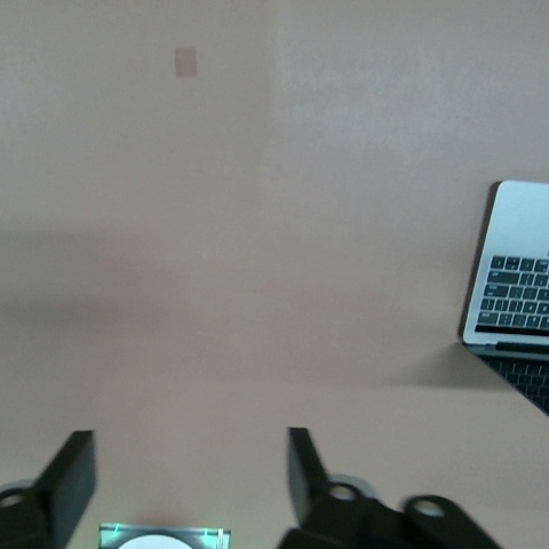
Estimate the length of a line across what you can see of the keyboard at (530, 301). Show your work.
True size ≈ 10.1 cm
Endpoints: (528, 334), (534, 259)
Apparent size = √((534 − 528)² + (334 − 259)²) = 75 px
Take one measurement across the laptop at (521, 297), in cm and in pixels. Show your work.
True size ≈ 24.8 cm
Endpoints: (521, 181), (521, 391)
Apparent size = 391 − 181 = 210 px
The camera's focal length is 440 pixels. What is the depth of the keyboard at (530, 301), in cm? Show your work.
Distance = focal length × true size / apparent size = 440 × 10.1 / 75 = 59.3 cm
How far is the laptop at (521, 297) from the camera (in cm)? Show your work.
Distance = focal length × true size / apparent size = 440 × 24.8 / 210 = 52.0 cm
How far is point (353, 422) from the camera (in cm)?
61.4
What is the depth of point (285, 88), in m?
0.501
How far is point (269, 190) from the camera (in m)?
0.531
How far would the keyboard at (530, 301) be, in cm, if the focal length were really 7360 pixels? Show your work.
Distance = focal length × true size / apparent size = 7360 × 10.1 / 75 = 991.1 cm
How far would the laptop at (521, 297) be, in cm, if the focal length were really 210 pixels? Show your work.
Distance = focal length × true size / apparent size = 210 × 24.8 / 210 = 24.8 cm
